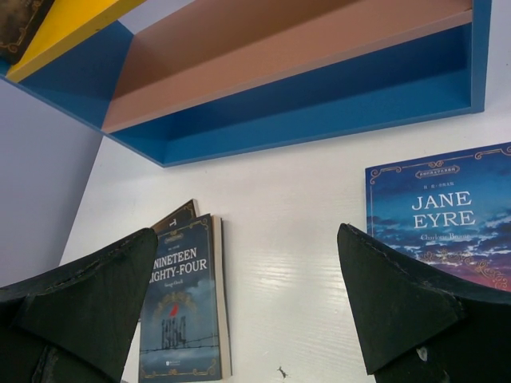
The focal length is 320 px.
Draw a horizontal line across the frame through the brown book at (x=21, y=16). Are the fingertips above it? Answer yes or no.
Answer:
No.
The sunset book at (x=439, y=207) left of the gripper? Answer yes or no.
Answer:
No
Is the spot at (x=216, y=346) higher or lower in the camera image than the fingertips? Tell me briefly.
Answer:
The spot at (x=216, y=346) is lower in the camera image.
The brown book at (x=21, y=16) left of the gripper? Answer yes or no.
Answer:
Yes
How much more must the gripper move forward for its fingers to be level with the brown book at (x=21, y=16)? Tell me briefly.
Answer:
The brown book at (x=21, y=16) is 31cm ahead.
